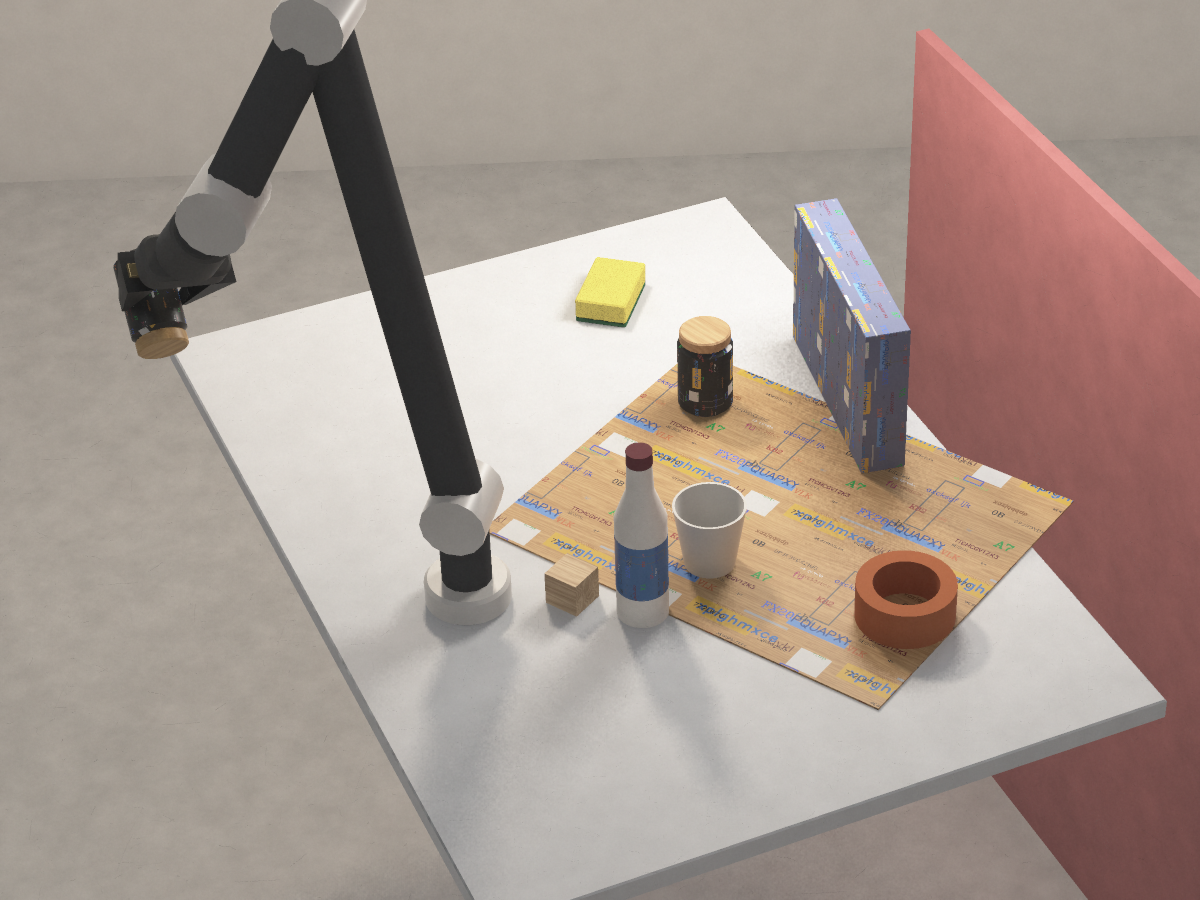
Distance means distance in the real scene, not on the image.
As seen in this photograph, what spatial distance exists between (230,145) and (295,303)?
8.408 ft

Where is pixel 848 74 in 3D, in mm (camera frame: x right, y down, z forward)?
(492, -744, 5743)

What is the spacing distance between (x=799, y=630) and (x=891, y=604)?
113 millimetres

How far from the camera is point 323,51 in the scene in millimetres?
2873

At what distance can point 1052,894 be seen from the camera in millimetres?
4226

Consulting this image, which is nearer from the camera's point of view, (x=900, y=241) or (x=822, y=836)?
(x=822, y=836)

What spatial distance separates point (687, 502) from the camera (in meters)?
3.353

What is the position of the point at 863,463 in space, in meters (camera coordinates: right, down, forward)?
(0.317, 0.016, 3.484)

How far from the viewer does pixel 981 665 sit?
126.83 inches

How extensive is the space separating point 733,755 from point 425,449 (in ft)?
1.552

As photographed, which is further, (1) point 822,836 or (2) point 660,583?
(1) point 822,836

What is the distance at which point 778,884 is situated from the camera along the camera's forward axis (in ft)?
13.967

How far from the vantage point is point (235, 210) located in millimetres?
2912

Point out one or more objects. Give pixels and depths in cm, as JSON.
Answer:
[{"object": "jar", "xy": [705, 366], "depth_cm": 353.7}]

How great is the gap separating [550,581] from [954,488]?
51.8cm

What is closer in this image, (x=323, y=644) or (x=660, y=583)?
(x=660, y=583)

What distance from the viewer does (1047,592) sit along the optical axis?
331.6 centimetres

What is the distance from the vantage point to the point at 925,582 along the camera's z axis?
3.295 meters
